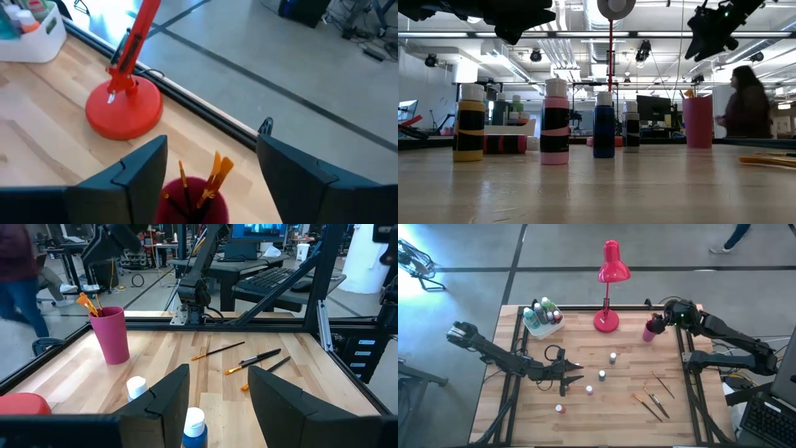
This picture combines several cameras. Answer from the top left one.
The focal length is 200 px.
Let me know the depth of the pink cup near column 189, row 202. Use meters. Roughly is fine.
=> 0.21
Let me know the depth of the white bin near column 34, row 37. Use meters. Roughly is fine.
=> 0.43
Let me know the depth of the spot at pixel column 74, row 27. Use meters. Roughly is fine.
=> 0.54
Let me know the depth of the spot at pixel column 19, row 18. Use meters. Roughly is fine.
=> 0.41
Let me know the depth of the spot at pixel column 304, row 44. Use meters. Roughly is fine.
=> 2.05
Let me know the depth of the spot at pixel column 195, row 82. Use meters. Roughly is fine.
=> 1.63
